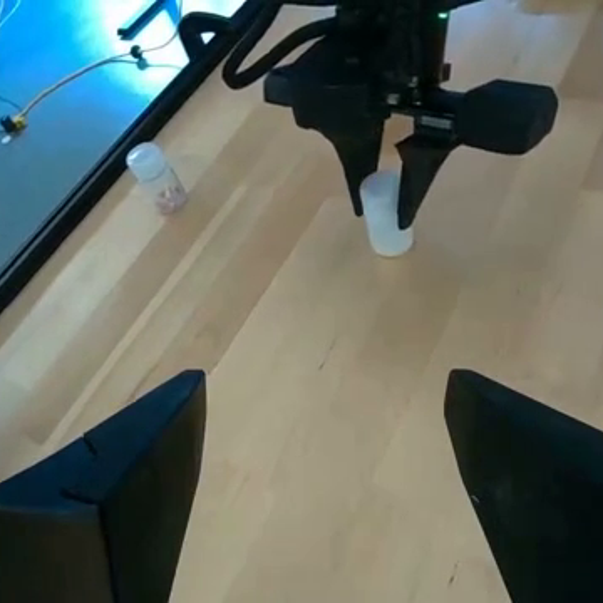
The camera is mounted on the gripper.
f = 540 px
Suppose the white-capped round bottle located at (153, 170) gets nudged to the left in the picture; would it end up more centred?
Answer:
no
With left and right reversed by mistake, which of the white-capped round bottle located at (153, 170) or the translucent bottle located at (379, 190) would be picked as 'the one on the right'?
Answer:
the white-capped round bottle
